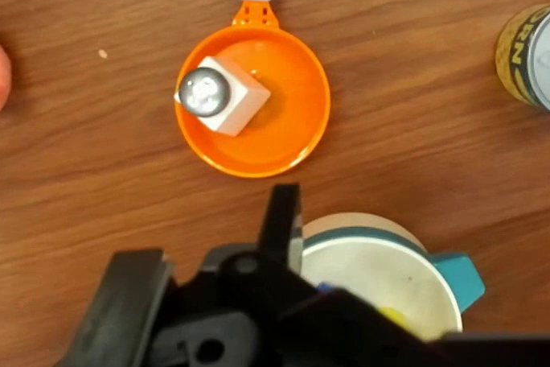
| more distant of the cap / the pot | The pot |
